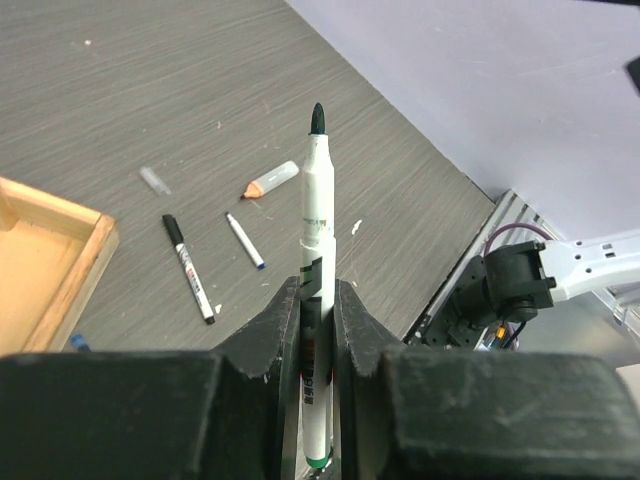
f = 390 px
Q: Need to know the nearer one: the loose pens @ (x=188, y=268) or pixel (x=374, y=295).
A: Of the loose pens @ (x=188, y=268) and pixel (x=374, y=295), the lower depth value goes to the loose pens @ (x=188, y=268).
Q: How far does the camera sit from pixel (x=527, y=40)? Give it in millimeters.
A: The camera is separated from pixel (x=527, y=40) by 607 mm.
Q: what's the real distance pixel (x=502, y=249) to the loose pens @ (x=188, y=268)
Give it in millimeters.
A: Between pixel (x=502, y=249) and the loose pens @ (x=188, y=268), the distance is 378 mm.
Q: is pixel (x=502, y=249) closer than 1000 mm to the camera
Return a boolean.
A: True
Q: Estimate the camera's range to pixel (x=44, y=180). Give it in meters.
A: The estimated depth of pixel (x=44, y=180) from the camera is 0.44 m.
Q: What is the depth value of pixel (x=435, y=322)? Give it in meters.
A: In this image, the depth of pixel (x=435, y=322) is roughly 0.54 m.
